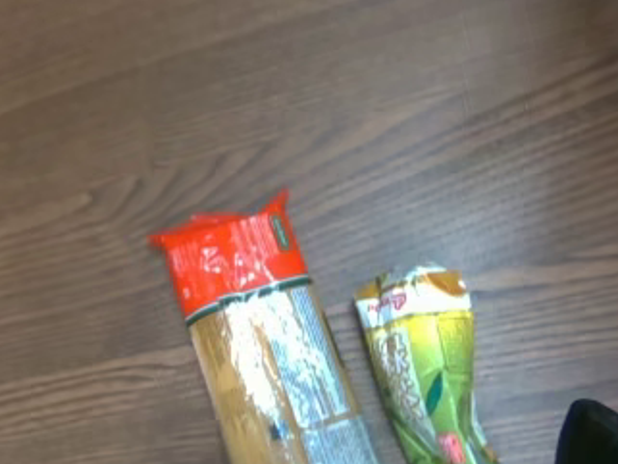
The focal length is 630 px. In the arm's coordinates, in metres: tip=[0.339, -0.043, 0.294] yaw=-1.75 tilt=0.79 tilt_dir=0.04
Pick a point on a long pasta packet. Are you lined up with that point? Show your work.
Long pasta packet: at (303, 461)
Where the gripper would land if it went straight down: (318, 420)
Error right in the picture ≈ -0.008 m
Error up in the picture ≈ -0.022 m
Picture right, in the arm's axes = (cos(yaw), sin(yaw)) = (cos(-1.75), sin(-1.75)) = (-0.178, -0.984)
Picture up, in the arm's axes = (-sin(yaw), cos(yaw)) = (0.984, -0.178)
Move = error right * picture right + error up * picture up = -0.008 * (-0.178, -0.984) + (-0.022) * (0.984, -0.178) = (-0.020, 0.012) m
New position = tip + move = (0.339, -0.043) + (-0.020, 0.012) = (0.319, -0.031) m
Length of the move = sqrt((-0.020)^2 + 0.012^2) = 0.023 m
Lined up (within 0.02 m)? 0.023 >= 0.02, so no
